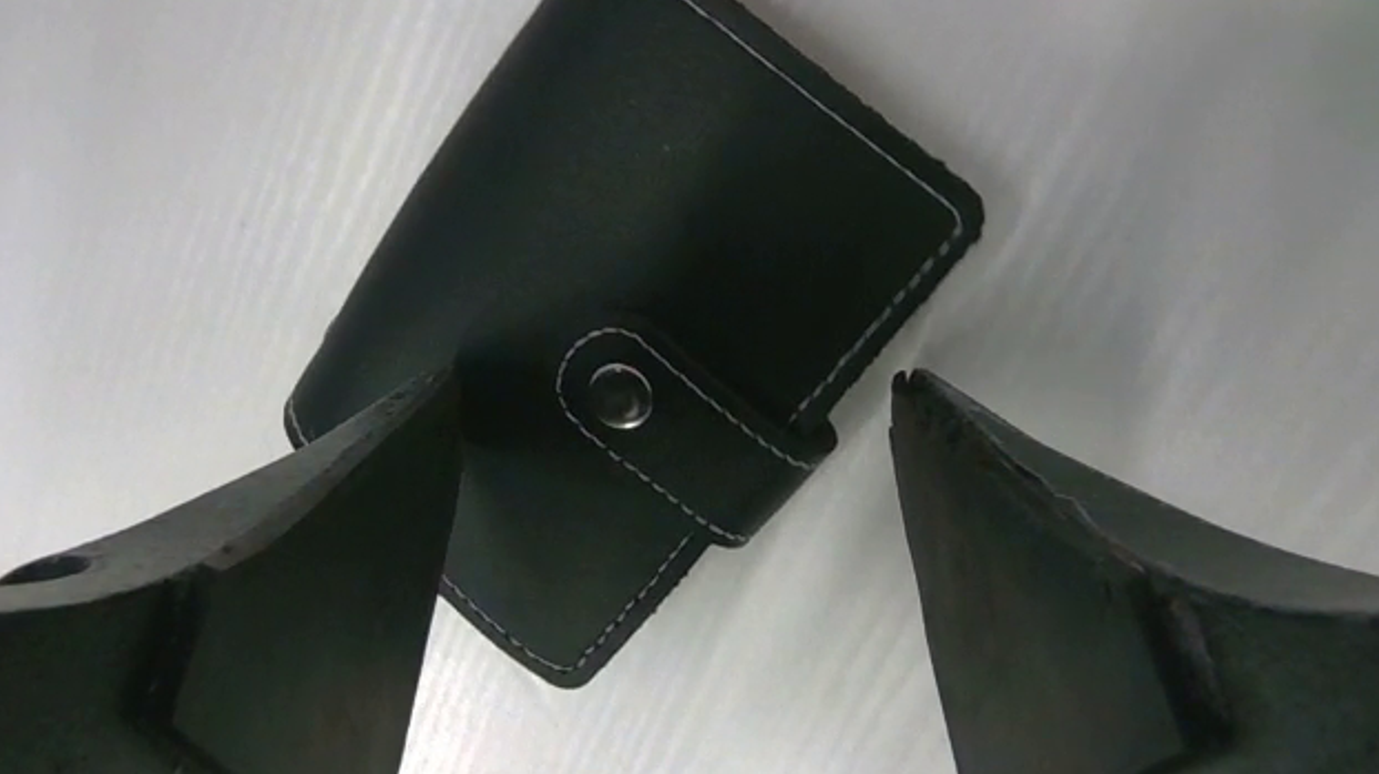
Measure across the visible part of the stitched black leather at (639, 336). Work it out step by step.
True size ≈ 7.5 cm
Endpoints: (423, 175), (812, 466)
Size in the image = √((812 - 423)² + (466 - 175)²) = 486 px
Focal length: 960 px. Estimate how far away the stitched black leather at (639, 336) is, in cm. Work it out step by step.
Distance = focal length × true size / size in the image = 960 × 7.5 / 486 = 14.8 cm
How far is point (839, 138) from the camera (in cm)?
13.1
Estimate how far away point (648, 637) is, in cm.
17.4
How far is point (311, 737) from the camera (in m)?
0.092
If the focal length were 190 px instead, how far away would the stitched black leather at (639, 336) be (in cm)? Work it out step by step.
Distance = focal length × true size / size in the image = 190 × 7.5 / 486 = 2.9 cm
